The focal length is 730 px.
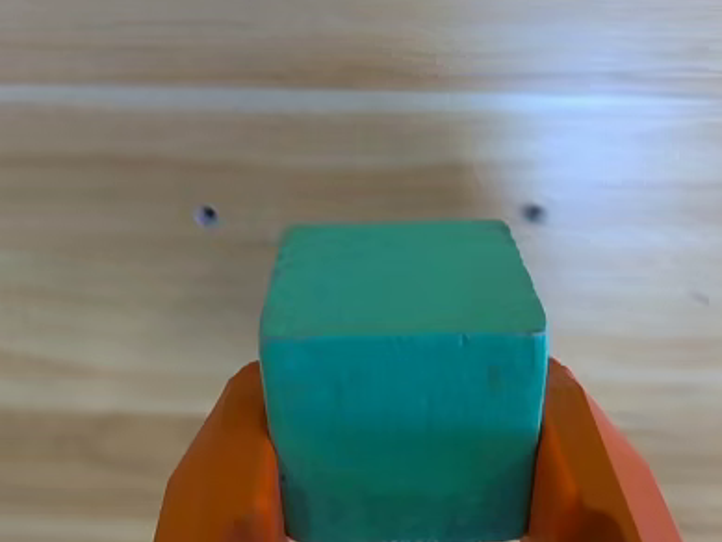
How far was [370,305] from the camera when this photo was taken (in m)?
0.108

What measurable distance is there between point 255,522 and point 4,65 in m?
0.103

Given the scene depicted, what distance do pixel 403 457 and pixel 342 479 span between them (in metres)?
0.010

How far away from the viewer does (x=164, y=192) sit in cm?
15.3

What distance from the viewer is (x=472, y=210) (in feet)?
0.502

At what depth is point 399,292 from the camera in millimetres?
111

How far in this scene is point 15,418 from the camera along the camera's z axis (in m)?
0.179

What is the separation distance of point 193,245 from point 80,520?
0.092 m

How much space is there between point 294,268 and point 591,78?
68 millimetres

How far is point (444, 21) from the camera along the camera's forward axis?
138mm

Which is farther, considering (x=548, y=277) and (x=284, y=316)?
(x=548, y=277)

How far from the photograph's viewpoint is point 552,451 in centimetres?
10.6

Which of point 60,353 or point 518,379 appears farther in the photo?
point 60,353

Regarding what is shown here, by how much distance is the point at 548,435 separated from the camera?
10.9 centimetres

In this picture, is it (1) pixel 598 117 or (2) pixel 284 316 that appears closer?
(2) pixel 284 316

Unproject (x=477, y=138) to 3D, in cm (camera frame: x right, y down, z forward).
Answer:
(2.3, -2.6, 14.7)

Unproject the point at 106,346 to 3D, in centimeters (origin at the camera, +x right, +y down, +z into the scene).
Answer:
(-5.9, 1.8, 16.9)
